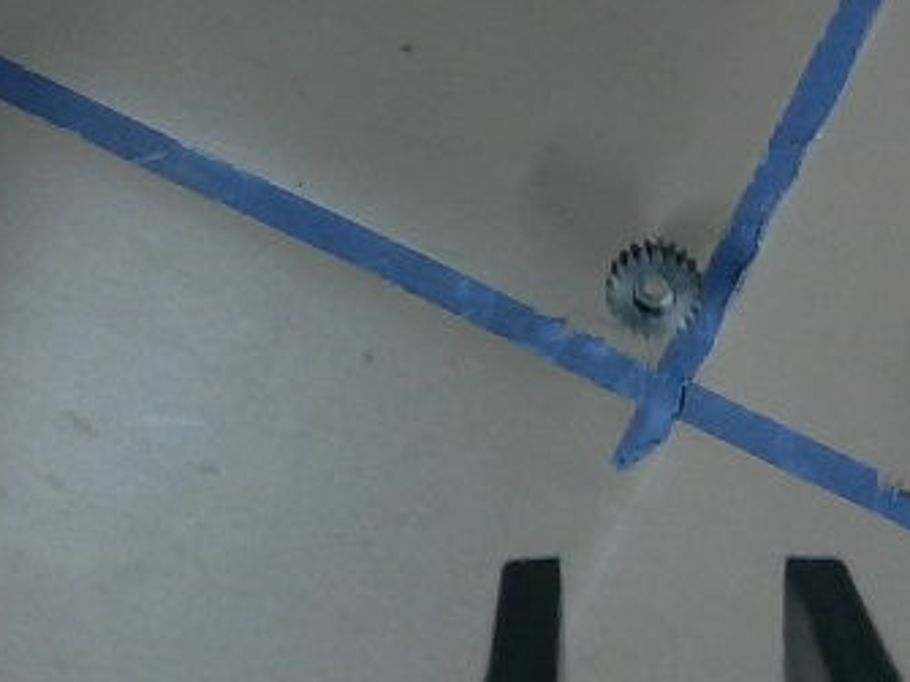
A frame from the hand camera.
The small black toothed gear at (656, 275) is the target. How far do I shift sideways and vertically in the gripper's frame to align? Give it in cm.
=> 0.6 to the right; 2.2 up
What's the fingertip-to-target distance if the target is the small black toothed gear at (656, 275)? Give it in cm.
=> 14.9
